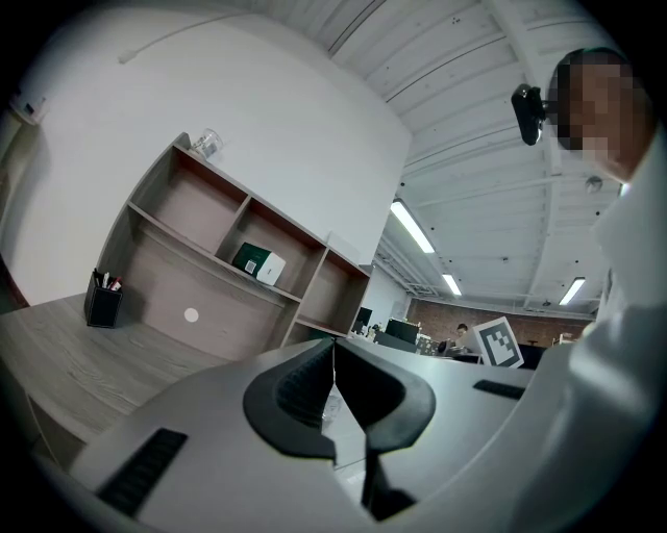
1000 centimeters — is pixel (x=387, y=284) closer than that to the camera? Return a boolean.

true

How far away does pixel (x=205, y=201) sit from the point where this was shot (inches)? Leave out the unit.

17.3

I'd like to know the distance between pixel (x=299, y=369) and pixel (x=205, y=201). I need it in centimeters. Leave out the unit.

62.9

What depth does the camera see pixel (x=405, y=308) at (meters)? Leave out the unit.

5.498

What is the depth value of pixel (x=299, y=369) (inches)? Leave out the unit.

2.8

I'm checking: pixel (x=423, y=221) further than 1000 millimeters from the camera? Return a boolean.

true

